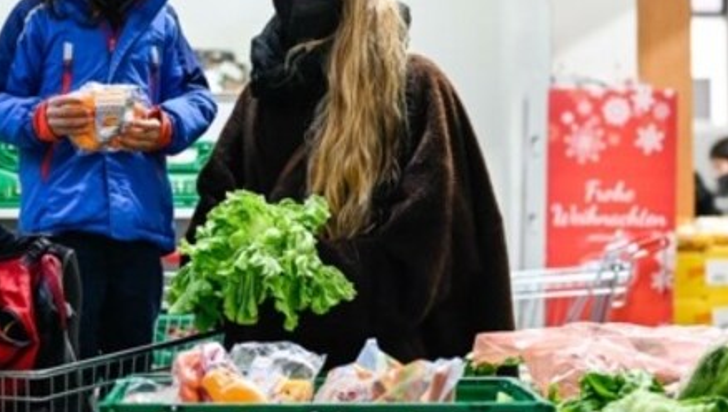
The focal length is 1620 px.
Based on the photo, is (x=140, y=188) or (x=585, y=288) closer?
(x=140, y=188)

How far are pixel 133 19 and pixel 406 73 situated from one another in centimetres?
68

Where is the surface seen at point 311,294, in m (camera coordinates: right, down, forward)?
(-0.11, 0.18, 3.28)

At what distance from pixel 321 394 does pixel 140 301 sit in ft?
3.68

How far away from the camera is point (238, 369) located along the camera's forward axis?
295 centimetres

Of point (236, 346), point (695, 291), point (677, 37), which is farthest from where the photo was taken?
point (677, 37)

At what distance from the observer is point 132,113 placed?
3.62 meters

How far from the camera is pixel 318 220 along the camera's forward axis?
3357mm

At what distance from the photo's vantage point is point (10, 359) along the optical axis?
3.14m

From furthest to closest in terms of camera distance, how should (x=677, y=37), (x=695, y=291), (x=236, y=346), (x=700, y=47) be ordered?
1. (x=700, y=47)
2. (x=677, y=37)
3. (x=695, y=291)
4. (x=236, y=346)

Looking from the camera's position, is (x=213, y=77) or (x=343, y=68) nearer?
(x=343, y=68)

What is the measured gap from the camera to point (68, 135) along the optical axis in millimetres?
3616

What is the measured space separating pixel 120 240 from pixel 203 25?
4.23 metres

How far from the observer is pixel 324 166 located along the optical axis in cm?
356

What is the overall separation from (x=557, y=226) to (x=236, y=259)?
14.0 feet

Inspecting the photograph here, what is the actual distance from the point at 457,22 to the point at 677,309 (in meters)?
1.91

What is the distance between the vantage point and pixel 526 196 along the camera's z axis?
290 inches

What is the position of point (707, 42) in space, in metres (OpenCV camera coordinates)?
(3.69, -1.77, 17.68)

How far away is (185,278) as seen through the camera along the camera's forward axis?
10.9 ft

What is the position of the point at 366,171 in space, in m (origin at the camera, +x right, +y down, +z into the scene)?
(0.01, -0.08, 3.58)

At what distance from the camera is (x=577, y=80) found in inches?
297

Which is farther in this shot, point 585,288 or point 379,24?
point 585,288

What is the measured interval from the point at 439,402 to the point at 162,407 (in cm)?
46
